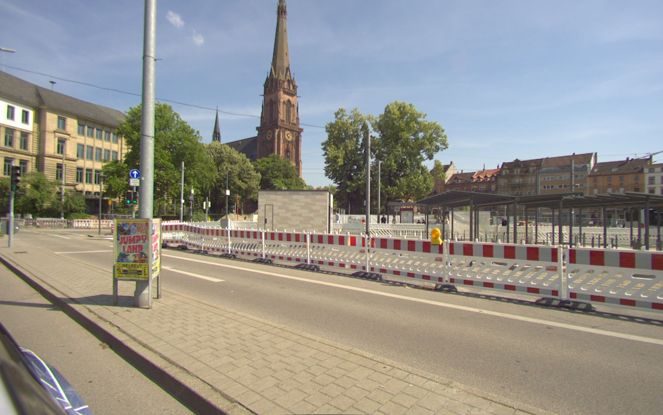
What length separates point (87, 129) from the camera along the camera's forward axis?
6638 centimetres

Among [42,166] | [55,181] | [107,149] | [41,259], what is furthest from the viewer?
[107,149]

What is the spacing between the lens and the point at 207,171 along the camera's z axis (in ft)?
205

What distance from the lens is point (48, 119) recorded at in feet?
193

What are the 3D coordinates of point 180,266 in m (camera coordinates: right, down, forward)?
(-4.35, 1.76, 10.29)

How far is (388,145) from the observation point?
55709 mm

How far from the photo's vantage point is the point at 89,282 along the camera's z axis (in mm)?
6818

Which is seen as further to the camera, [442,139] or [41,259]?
[442,139]

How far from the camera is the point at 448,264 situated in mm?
13052

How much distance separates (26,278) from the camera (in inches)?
299

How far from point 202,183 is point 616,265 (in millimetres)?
60418

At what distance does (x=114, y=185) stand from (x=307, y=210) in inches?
1949

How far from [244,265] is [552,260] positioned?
27.8 ft

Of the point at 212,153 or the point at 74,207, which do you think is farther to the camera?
the point at 212,153

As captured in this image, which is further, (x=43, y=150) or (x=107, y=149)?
(x=107, y=149)

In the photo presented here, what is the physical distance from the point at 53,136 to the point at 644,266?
76.5 meters

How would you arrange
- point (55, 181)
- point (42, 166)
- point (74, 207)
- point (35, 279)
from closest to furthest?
1. point (35, 279)
2. point (74, 207)
3. point (55, 181)
4. point (42, 166)

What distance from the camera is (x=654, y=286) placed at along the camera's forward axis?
7.97m

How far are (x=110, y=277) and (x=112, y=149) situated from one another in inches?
2999

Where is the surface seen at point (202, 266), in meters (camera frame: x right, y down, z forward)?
(-3.89, 1.82, 10.80)

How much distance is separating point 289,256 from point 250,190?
60.3 metres

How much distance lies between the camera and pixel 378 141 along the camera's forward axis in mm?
65467

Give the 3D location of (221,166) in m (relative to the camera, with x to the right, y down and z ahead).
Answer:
(-21.76, -8.00, 71.53)
